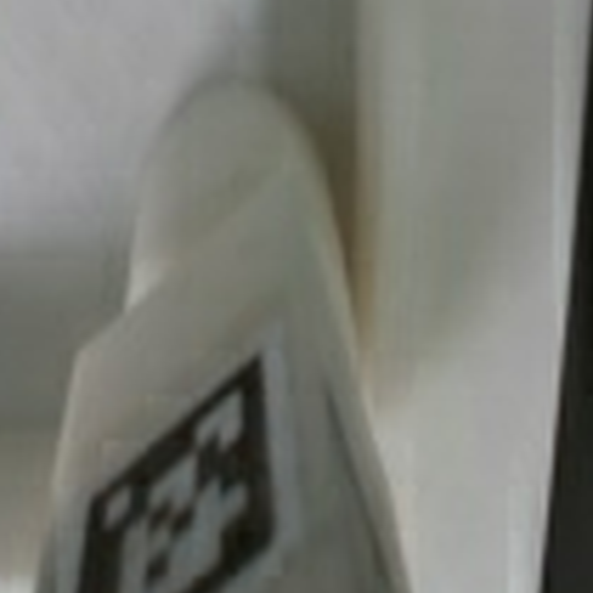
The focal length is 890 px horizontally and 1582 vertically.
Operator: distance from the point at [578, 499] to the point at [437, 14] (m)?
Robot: I'd say 0.076 m.
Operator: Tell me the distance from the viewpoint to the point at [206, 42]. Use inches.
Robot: Roughly 5.5 in from the viewpoint.
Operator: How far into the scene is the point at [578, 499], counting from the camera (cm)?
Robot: 16.8 cm, roughly.
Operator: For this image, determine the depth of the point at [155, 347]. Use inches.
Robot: Maybe 4.2 in.
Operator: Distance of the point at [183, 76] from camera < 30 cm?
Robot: Yes
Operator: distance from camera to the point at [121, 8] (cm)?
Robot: Roughly 13.7 cm from the viewpoint.
